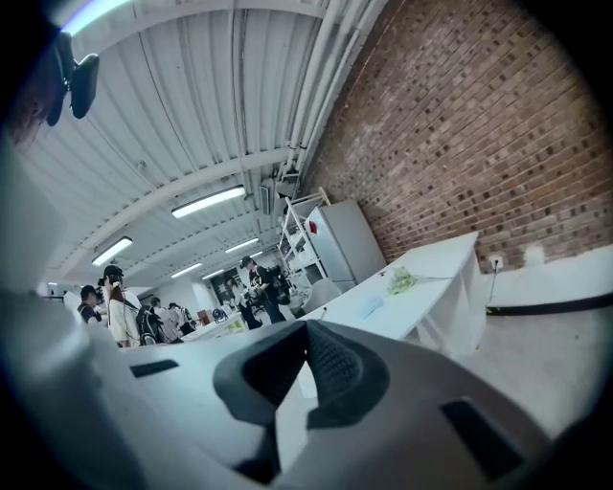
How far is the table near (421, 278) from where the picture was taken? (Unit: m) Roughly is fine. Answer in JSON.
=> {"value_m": 0.57}
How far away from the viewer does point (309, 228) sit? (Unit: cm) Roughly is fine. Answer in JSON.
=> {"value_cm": 180}
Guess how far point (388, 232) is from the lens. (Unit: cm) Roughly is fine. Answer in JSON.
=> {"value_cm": 150}
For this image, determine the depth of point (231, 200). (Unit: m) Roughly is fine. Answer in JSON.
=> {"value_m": 2.88}
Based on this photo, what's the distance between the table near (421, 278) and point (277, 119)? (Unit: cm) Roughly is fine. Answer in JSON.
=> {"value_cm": 241}
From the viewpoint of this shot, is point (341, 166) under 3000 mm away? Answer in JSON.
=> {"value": true}
